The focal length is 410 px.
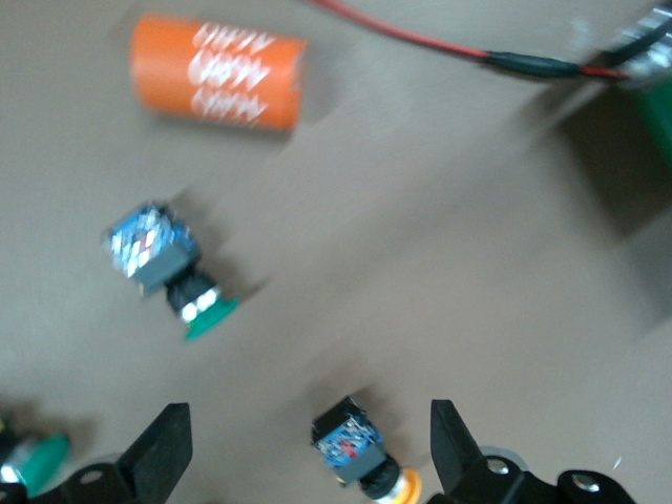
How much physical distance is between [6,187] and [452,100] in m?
0.27

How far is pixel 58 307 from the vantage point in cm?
25.6

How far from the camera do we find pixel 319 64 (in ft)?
0.78

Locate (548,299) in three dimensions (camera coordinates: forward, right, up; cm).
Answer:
(27.9, 14.4, -3.0)

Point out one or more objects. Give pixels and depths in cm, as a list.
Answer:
- yellow-capped button [362,458]: 26.0 cm

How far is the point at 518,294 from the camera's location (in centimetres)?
27.7

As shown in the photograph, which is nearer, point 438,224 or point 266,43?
point 266,43

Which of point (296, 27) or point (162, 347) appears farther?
point (162, 347)

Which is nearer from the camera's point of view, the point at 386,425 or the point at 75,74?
the point at 75,74

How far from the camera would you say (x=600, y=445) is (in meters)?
0.31

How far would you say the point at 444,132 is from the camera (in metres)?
0.25

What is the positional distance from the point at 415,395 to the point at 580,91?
22.6cm

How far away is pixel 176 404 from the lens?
144 mm

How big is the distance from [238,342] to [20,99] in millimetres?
191

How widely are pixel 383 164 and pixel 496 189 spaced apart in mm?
75

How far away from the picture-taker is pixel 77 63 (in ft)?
0.75

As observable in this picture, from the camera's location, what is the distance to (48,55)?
0.23 m

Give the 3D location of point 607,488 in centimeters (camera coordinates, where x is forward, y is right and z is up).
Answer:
(9.3, 6.1, -5.3)
